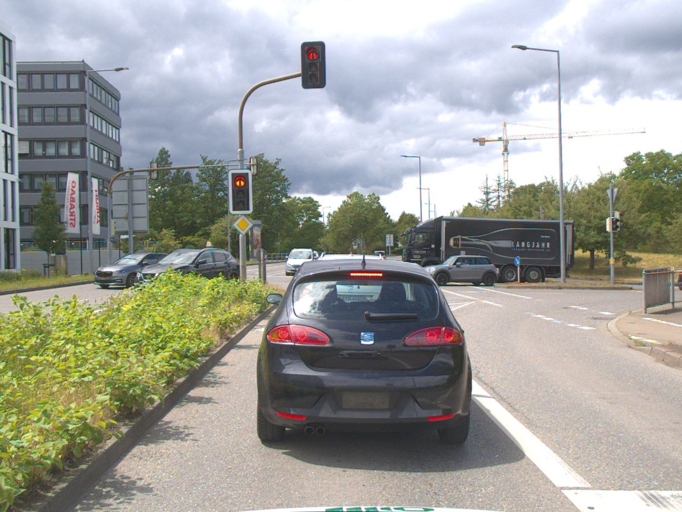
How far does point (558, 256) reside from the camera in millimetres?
38380

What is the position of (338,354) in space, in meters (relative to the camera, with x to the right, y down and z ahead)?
(-0.02, 0.69, 5.08)

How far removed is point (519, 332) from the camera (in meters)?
13.8

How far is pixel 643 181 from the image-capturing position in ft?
209

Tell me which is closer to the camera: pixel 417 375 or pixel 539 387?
pixel 417 375

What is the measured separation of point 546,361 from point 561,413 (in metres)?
3.25

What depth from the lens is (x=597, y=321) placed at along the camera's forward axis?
15960 mm

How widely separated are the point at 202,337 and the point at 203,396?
2660mm

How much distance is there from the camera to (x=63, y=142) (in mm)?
72376

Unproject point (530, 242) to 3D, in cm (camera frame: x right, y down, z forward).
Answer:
(1059, -71, 3836)

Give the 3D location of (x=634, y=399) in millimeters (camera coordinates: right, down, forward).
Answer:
(3156, 1470, 7408)

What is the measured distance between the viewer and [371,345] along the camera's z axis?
5.03 meters

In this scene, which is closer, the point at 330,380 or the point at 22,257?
the point at 330,380

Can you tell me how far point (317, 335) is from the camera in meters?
5.16

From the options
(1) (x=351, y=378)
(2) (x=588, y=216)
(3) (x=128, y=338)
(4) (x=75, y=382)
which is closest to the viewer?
(1) (x=351, y=378)

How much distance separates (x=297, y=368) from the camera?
16.6 ft

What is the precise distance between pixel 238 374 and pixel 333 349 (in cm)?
387

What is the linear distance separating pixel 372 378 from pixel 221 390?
315cm

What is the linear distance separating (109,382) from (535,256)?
3500 centimetres

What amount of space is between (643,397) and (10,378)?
6.43 m

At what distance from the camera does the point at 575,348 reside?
11278mm

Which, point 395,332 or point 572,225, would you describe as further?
point 572,225

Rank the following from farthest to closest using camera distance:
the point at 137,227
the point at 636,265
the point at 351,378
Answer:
the point at 636,265 → the point at 137,227 → the point at 351,378
